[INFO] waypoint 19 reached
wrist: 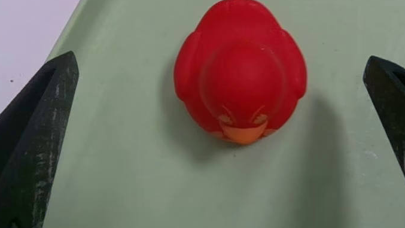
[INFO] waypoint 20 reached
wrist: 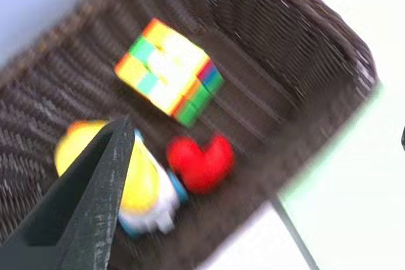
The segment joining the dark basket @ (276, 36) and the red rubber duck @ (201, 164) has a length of 12.3cm.
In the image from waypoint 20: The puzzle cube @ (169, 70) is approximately 8.1cm in width.
